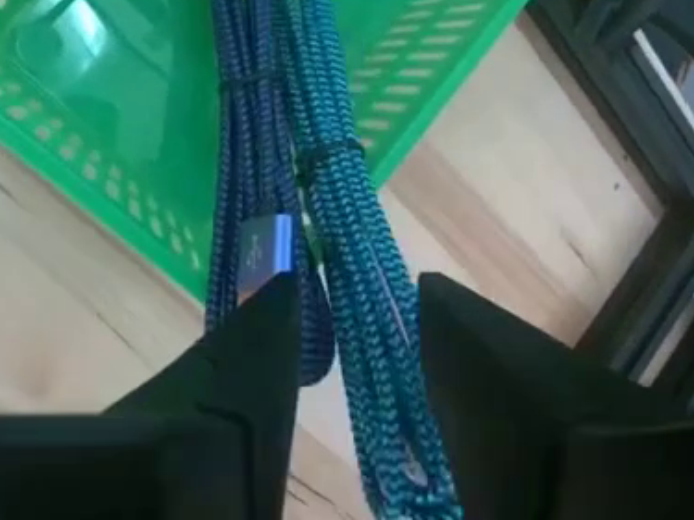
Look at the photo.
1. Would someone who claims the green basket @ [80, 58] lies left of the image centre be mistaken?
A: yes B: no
B
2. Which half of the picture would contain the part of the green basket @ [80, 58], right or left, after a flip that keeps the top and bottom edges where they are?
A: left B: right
B
